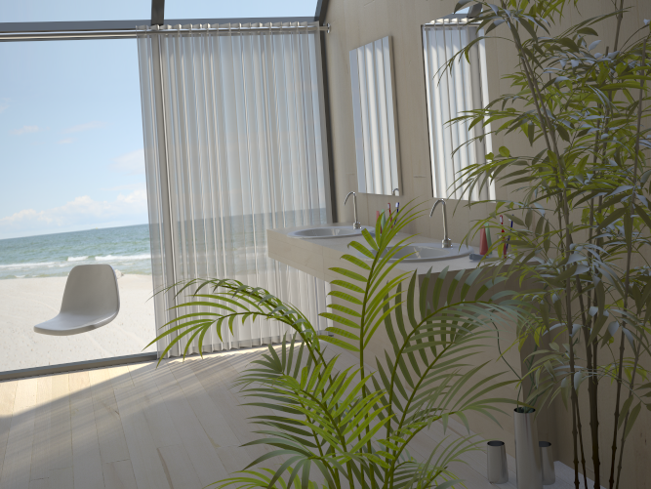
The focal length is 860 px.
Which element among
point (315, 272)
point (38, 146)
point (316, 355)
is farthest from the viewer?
point (38, 146)

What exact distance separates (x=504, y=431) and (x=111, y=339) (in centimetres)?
1286

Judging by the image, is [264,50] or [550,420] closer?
[550,420]

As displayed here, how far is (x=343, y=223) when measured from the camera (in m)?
5.60

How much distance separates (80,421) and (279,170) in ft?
6.57

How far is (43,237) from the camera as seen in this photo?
1511 centimetres

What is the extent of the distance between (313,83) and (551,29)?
106 inches

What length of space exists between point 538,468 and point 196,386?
2.28 metres

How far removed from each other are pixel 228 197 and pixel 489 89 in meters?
2.29

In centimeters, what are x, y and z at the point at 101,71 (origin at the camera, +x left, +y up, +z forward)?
(399, 306, 1508)

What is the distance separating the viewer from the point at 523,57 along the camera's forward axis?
201 cm

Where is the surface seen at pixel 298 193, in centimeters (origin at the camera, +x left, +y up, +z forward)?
(18, 33, 564)

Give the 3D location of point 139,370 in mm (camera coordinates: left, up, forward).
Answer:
(1126, -752, 5335)

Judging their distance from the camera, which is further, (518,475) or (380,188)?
(380,188)

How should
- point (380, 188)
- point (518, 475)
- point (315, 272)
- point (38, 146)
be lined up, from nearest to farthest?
point (518, 475), point (315, 272), point (380, 188), point (38, 146)

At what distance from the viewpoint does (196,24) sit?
535cm

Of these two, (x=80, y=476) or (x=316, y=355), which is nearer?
(x=80, y=476)

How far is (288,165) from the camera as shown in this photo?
5.59 m

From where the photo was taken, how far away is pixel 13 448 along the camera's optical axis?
4041 mm

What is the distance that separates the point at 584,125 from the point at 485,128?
1.67 meters

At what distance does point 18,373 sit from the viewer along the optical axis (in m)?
5.32

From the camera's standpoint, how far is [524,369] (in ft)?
11.1

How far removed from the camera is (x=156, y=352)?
5608 mm
